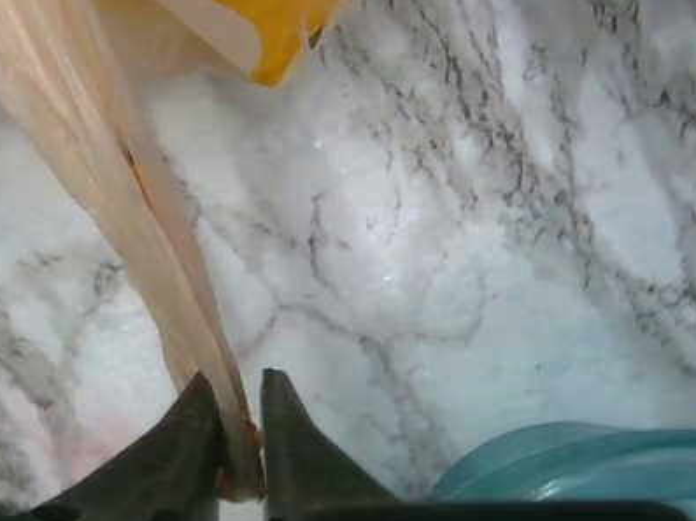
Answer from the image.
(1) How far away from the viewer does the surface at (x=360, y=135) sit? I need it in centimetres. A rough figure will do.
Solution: 22 centimetres.
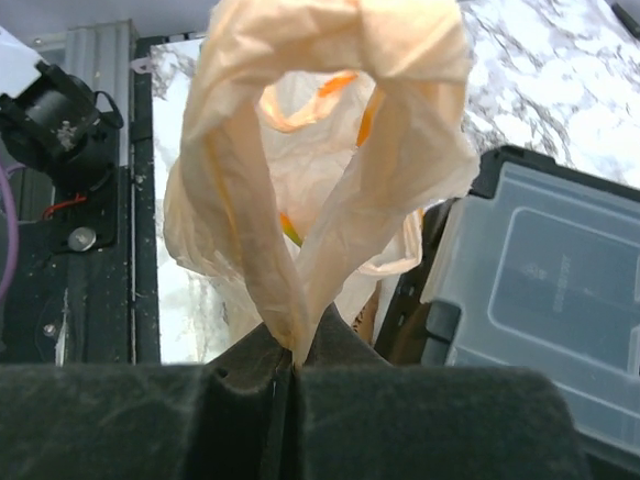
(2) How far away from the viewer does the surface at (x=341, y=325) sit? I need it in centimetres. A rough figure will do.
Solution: 10 centimetres.
